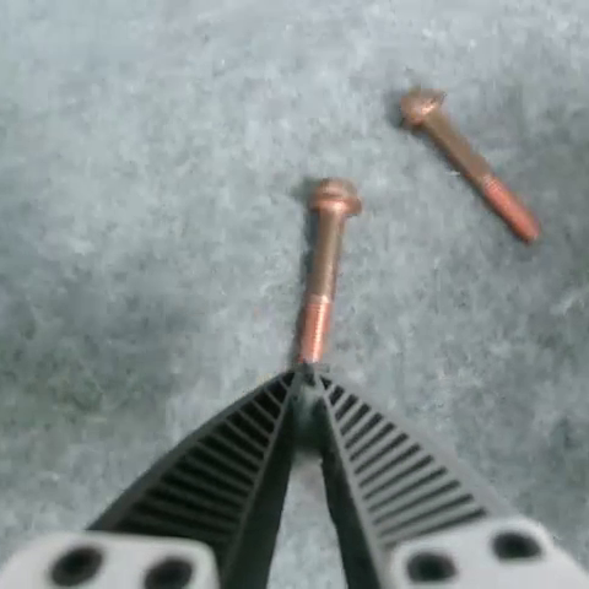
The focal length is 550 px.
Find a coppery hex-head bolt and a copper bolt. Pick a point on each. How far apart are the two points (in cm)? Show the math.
Coppery hex-head bolt: at (335, 201), depth ~ 20.6 cm
Copper bolt: at (420, 104), depth ~ 22.0 cm
Difference in the image plane ~ 5.2 cm
Depth difference = 22.0 - 20.6 = 1.4 cm
Total distance = sqrt(difference in the image plane**2 + depth difference**2) = sqrt(5.2**2 + 1.4**2) = 5.4 cm
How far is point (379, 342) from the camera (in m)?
0.203
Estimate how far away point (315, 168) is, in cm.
22.3
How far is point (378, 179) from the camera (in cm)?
22.4
